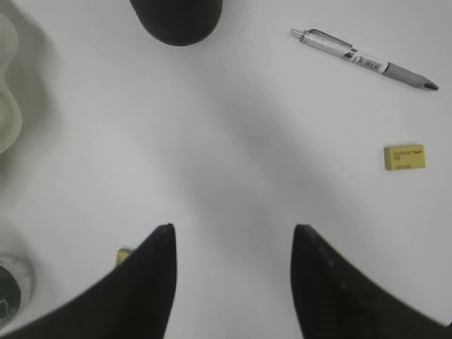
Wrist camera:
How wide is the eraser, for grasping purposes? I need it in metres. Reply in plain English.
The eraser: about 0.021 m.
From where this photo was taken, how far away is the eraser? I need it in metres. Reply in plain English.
Depth: 0.316 m.
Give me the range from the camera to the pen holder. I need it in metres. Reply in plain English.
0.257 m or so.
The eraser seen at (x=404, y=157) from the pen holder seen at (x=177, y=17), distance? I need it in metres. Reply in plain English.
Somewhere around 0.230 m.
